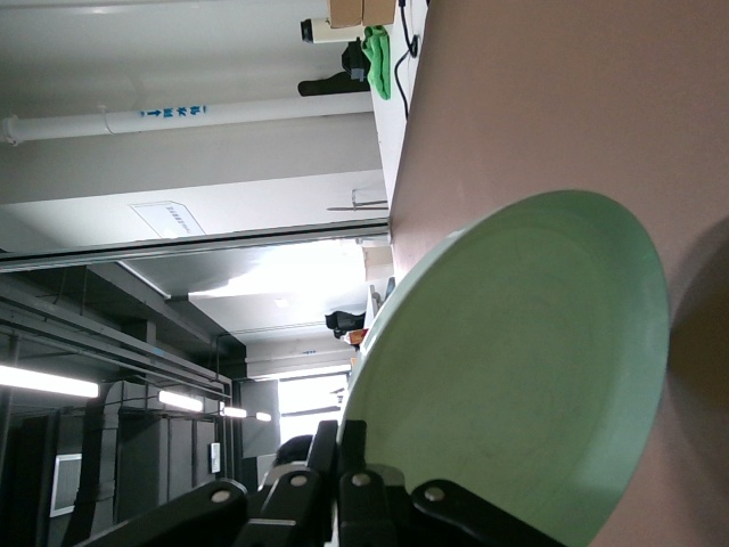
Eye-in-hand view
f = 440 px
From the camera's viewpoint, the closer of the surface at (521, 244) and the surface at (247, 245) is the surface at (521, 244).
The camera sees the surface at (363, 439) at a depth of 14.6 cm.
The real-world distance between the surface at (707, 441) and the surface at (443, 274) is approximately 15.9 cm.
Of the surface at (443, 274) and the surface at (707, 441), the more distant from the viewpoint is the surface at (707, 441).
